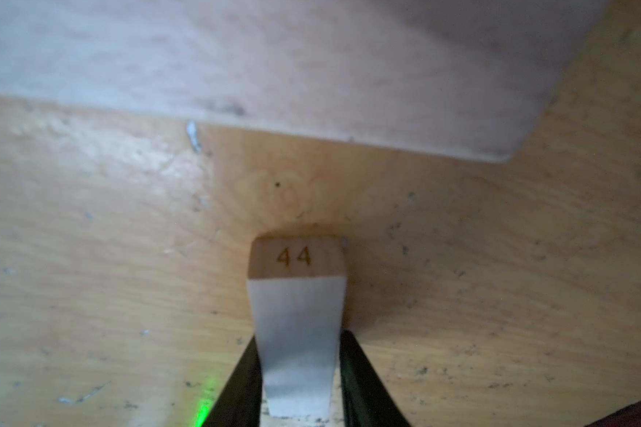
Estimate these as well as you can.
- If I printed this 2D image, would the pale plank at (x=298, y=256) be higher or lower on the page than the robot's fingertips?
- higher
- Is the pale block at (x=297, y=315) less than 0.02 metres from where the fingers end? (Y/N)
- N
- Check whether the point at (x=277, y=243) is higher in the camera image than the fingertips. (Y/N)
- Y
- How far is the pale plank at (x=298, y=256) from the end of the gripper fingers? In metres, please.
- approx 0.050 metres
